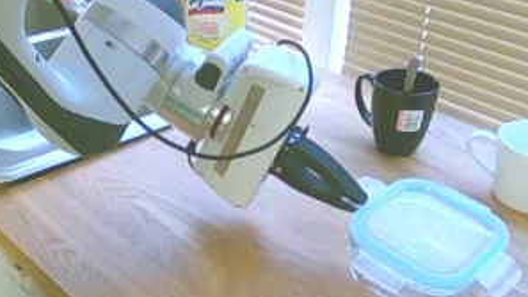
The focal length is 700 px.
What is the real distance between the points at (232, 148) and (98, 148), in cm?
16.4
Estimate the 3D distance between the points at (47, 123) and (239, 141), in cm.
21.1
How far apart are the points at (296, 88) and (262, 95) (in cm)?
4.0
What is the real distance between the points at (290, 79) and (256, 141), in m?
0.091
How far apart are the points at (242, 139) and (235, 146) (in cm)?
1.5
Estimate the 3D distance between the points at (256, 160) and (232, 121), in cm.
4.9
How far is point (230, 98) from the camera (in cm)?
69.7
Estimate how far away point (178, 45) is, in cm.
66.6
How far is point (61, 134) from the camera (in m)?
0.630
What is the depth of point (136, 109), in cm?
66.5
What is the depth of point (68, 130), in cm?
62.5
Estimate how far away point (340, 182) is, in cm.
70.1
